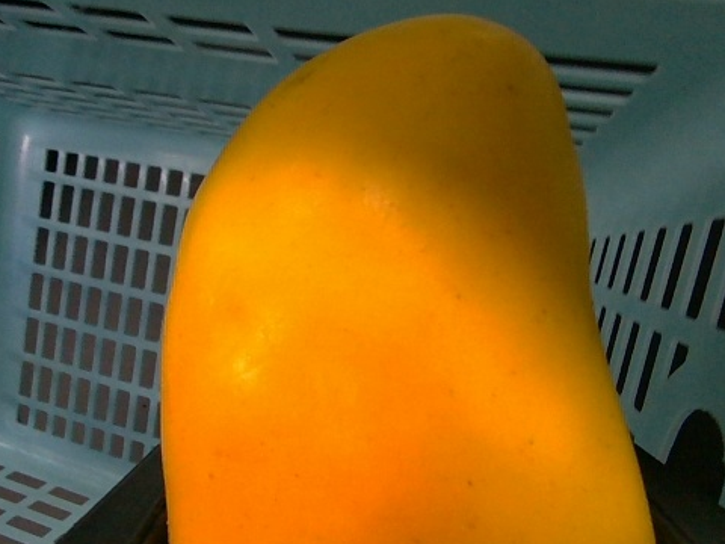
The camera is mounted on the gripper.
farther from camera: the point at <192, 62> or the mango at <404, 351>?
the point at <192, 62>
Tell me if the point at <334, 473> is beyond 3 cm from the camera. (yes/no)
yes
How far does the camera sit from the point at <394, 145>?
6.5 cm
